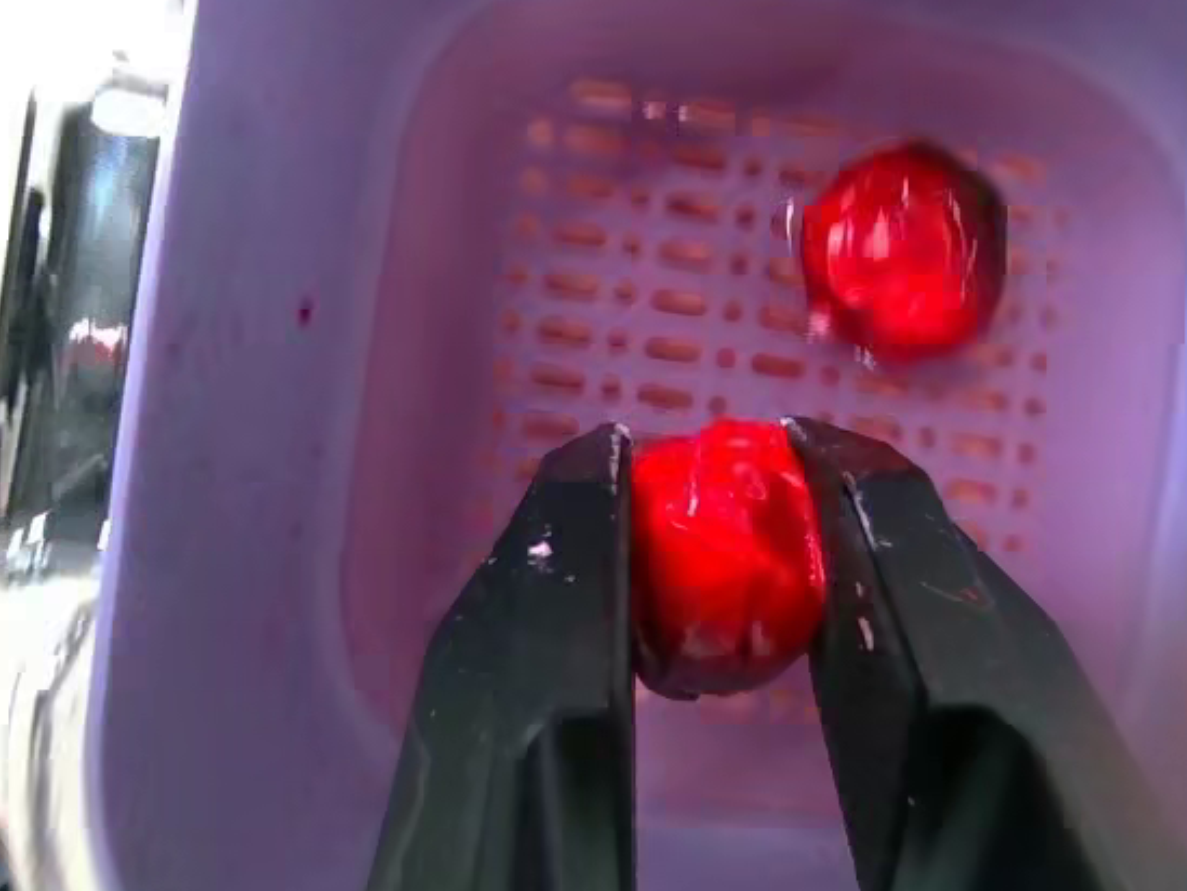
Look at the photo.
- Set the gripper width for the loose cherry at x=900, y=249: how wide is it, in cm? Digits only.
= 3.5
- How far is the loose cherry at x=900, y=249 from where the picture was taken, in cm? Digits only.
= 13.7
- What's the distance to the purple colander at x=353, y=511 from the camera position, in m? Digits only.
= 0.136
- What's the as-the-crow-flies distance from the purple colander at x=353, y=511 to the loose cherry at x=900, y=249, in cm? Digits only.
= 9.7
